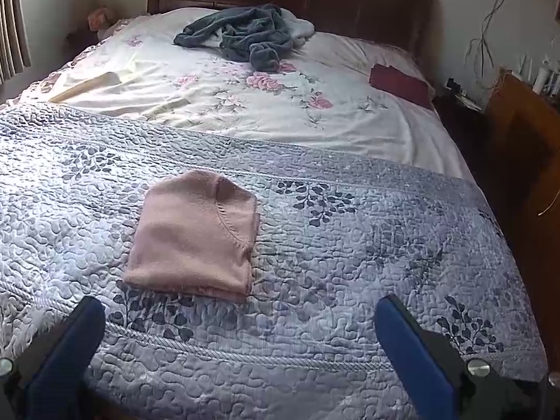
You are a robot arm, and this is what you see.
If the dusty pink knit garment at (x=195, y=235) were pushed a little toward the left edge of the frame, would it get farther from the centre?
yes
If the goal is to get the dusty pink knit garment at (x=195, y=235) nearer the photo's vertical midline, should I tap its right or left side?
left
